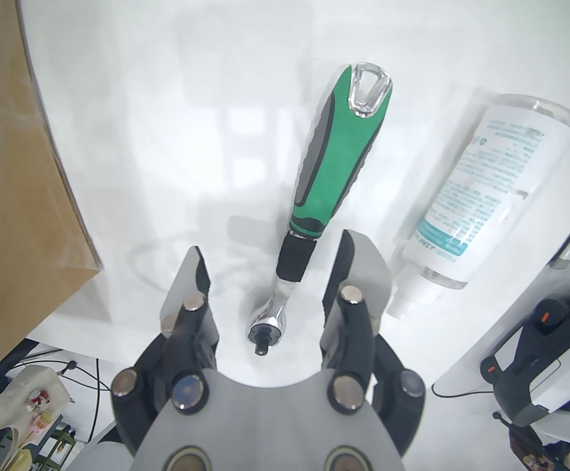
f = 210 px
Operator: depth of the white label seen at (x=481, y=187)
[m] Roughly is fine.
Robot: I'd estimate 0.10m.
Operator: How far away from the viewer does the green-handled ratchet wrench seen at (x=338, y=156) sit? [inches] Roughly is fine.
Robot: Its depth is about 4in.
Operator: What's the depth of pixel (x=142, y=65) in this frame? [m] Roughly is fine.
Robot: Approximately 0.11m.
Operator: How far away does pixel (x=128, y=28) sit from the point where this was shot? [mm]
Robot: 97mm.
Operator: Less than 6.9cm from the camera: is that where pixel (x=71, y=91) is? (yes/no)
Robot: No
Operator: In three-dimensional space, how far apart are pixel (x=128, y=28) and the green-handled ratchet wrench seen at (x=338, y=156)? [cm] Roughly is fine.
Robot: I get 13cm.
